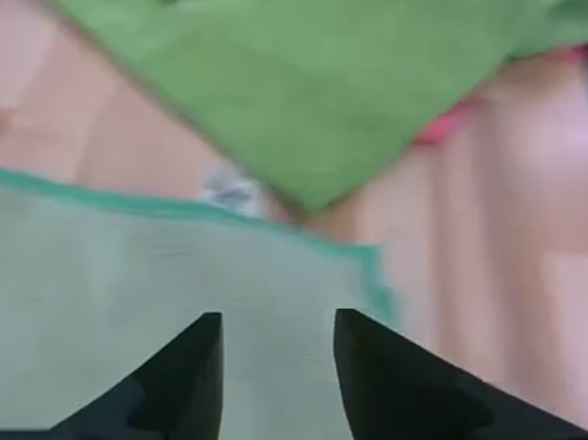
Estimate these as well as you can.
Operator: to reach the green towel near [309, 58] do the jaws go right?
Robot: Yes.
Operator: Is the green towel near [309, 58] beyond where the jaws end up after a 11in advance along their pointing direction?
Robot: No.
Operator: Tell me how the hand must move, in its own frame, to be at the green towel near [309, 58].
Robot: Right by 1.3in / up by 2.4in / forward by 7.5in.
